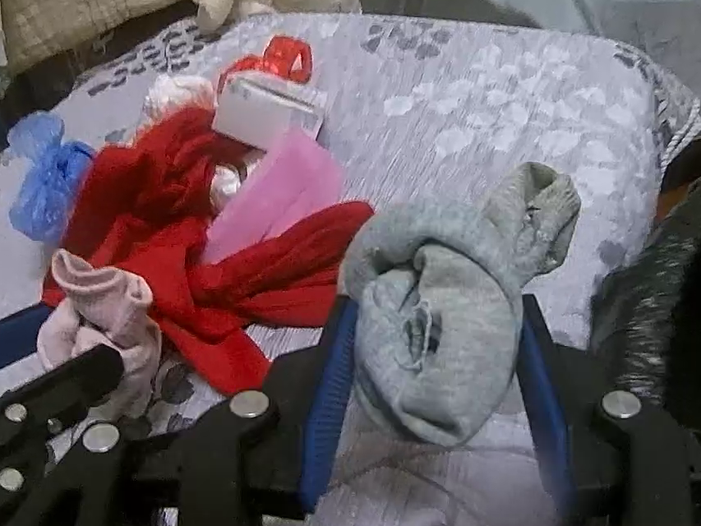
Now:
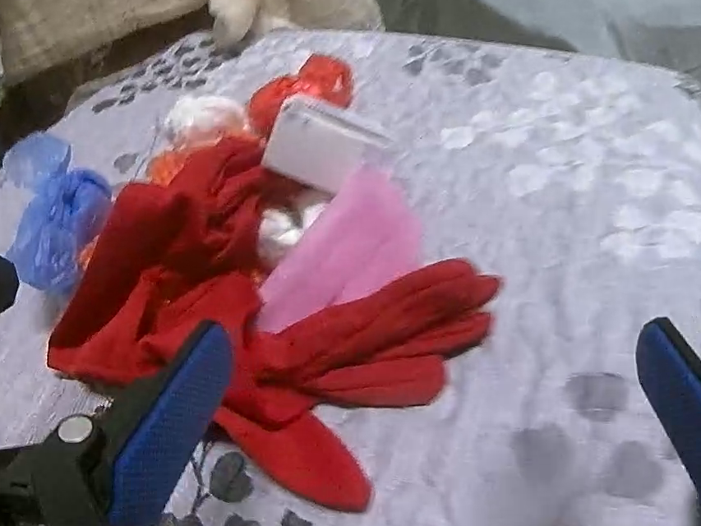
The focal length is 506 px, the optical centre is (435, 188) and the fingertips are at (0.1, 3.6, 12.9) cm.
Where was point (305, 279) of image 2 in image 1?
[240, 221]
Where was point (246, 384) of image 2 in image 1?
[188, 303]
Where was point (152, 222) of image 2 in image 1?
[122, 178]
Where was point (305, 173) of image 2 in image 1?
[246, 136]
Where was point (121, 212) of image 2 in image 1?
[97, 171]
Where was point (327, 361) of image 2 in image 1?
[252, 284]
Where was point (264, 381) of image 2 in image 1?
[204, 303]
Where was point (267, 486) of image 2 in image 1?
[203, 390]
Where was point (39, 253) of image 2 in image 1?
[35, 210]
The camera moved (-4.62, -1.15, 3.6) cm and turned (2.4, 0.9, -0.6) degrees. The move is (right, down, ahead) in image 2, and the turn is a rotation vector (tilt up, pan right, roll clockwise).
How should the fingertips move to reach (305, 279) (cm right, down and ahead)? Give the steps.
Same point in image 1: (240, 221)
Lens distortion: too large to triangulate
Depth ≈ 19.1 cm
Right of the camera ≈ -5.1 cm
Down from the camera ≈ 3.6 cm
Offset = (right, down, depth) - fingertips = (-5.1, 3.6, 19.1) - (0.1, 3.6, 12.9) = (-5.2, 0.0, 6.2) cm
If I closed now, would that point be between the fingertips? no
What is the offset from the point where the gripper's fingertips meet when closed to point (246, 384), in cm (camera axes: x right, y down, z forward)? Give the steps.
Same point in image 1: (188, 303)
Lens distortion: too large to triangulate
Depth ≈ 16.4 cm
Right of the camera ≈ -6.9 cm
Down from the camera ≈ 7.1 cm
Offset = (right, down, depth) - fingertips = (-6.9, 7.1, 16.4) - (0.1, 3.6, 12.9) = (-7.0, 3.5, 3.5) cm
If I closed now, would that point be between the fingertips? no
